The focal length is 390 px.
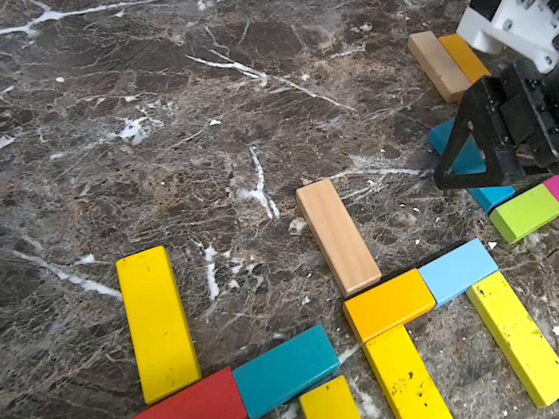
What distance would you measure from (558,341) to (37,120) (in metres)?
0.44

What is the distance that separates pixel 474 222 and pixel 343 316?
0.457ft

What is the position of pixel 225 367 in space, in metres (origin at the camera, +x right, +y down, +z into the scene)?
(-0.031, 0.095, 0.264)

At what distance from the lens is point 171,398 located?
0.796 ft

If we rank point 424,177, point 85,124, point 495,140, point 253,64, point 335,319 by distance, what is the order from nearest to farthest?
point 495,140 → point 335,319 → point 424,177 → point 85,124 → point 253,64

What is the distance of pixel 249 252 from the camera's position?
30.5 centimetres

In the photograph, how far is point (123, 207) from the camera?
33.0cm

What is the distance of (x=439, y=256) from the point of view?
0.964ft

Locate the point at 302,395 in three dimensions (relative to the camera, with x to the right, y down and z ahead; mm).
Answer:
(16, 110, 249)

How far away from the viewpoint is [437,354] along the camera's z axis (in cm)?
25.6

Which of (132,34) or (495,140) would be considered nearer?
(495,140)

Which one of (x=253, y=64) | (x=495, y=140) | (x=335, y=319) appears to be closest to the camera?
(x=495, y=140)

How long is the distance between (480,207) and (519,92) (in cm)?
12.5

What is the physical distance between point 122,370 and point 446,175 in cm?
24.6

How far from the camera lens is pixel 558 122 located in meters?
0.21

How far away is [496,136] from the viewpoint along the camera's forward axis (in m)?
0.22

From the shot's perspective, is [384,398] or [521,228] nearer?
[384,398]

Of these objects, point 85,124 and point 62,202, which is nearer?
point 62,202

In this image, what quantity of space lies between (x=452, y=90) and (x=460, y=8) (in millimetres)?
171

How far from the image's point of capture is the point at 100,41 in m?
0.43

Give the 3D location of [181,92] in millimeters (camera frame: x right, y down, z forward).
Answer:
(-81, -98, 391)

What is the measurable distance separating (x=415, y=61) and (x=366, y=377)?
0.32 meters

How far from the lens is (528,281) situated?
0.910 feet
